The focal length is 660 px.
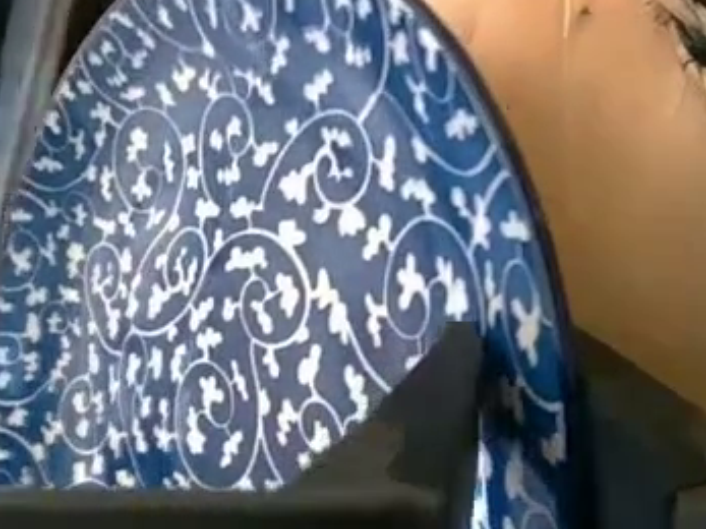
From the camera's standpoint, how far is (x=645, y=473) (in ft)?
0.19

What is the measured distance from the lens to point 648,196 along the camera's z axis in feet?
0.35

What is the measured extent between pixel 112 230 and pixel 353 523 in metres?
0.19

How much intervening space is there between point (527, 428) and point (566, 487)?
0.034 feet

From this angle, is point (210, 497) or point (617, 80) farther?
point (617, 80)

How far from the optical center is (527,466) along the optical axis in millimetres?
88

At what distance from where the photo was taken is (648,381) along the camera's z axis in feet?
0.25

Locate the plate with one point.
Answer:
(275, 253)

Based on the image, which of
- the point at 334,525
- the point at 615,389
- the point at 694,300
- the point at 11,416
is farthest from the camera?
the point at 11,416

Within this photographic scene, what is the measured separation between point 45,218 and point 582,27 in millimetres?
175

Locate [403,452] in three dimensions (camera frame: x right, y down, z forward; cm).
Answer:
(0.5, 1.8, 6.4)

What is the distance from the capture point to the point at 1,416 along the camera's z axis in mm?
225

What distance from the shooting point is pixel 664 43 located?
0.343 ft

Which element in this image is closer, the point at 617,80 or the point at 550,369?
the point at 550,369

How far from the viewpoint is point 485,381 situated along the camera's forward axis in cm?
8.0

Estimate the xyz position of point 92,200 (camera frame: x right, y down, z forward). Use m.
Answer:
(-0.077, -0.020, 0.213)

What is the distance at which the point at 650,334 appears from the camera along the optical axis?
0.340ft
